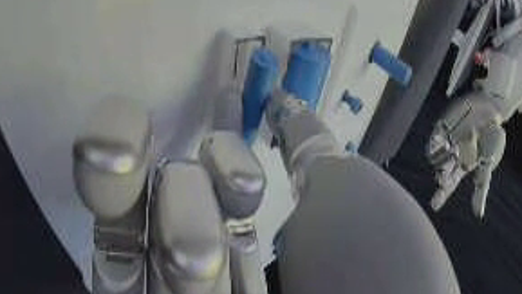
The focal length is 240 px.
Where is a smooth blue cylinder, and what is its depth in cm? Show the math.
Position in the image: (309, 62)
Edges: (287, 67), (324, 79)
Span in pixels = sqrt((324 - 287)**2 + (79 - 67)**2) = 39 px
Physical span ~ 2.4 cm
Depth = focal length * physical span / span in pixels = 240 * 2.4 / 39 = 14.8 cm
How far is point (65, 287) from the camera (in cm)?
12.7
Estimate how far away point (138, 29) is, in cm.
9.1
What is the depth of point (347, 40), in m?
0.196
